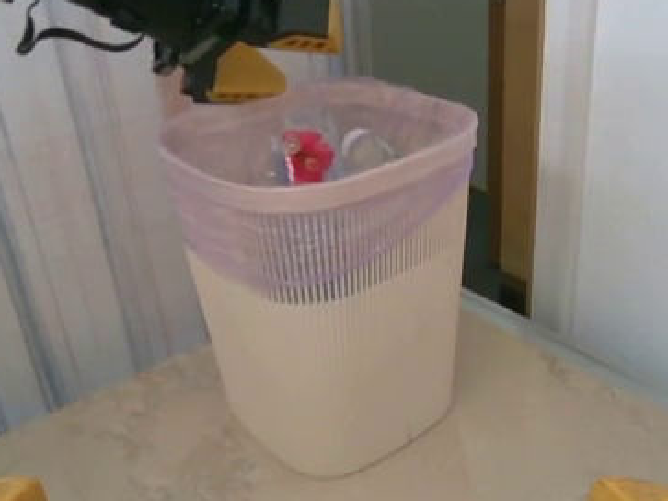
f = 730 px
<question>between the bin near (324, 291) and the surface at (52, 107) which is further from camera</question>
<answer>surface at (52, 107)</answer>
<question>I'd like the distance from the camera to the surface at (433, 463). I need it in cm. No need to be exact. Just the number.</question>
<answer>68</answer>
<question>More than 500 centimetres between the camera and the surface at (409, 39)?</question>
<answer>No.</answer>
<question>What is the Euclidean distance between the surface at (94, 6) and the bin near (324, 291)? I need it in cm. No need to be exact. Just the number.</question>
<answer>26</answer>
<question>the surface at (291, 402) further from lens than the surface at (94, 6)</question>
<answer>Yes.</answer>
